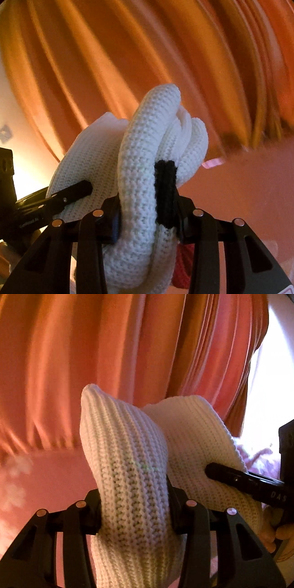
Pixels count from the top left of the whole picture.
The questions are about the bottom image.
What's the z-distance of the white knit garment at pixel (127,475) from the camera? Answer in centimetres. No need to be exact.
9cm

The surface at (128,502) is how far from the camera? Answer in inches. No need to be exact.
3in

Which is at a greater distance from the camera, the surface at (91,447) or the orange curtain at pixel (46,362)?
the orange curtain at pixel (46,362)

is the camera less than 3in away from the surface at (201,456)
no

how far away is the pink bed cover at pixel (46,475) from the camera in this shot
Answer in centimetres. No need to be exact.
37cm

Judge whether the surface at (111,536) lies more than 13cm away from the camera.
no

